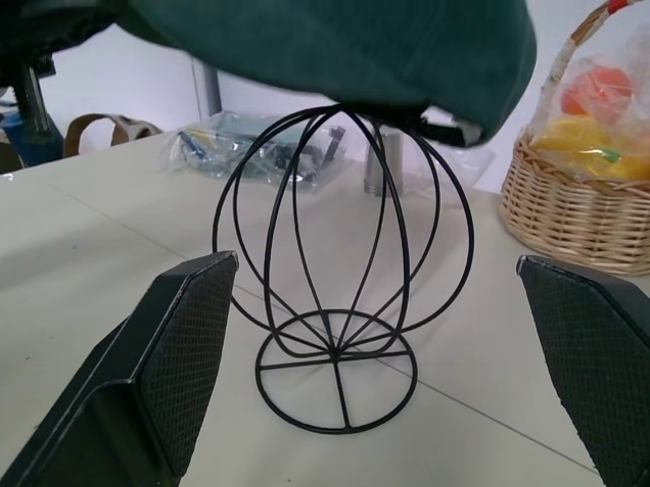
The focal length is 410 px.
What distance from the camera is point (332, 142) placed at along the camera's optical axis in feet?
2.176

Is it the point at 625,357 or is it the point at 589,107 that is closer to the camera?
the point at 625,357

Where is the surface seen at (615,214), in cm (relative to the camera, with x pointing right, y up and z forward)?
(28.8, 2.8, 40.6)

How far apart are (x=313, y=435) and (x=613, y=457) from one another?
0.225 metres

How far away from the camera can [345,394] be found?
29.8cm

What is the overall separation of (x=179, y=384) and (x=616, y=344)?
2.91 inches

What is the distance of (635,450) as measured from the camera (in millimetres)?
65

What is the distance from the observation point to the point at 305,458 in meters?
0.252

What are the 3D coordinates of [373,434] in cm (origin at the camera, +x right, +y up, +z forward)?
(3.2, -12.6, 26.8)

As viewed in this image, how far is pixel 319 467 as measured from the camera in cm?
24.7

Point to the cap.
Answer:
(354, 46)

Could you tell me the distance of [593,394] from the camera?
0.245 feet

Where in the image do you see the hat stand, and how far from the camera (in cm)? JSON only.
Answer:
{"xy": [335, 355], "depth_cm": 33.0}

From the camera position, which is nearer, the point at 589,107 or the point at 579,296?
the point at 579,296

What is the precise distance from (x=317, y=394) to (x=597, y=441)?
24.3 cm

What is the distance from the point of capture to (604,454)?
0.072m

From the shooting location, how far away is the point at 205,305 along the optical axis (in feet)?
0.264

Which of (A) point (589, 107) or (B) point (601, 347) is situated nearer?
(B) point (601, 347)
